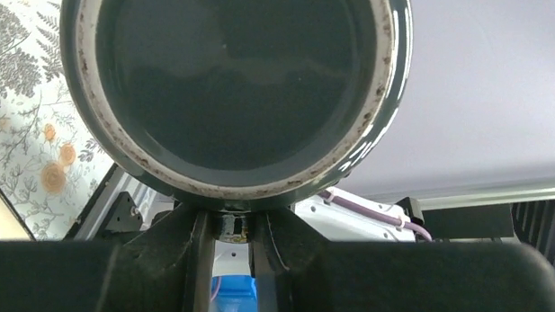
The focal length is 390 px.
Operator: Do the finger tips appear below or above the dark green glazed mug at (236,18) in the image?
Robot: below
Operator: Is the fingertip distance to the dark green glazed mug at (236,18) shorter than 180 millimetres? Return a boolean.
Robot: true
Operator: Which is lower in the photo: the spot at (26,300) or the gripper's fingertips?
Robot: the spot at (26,300)
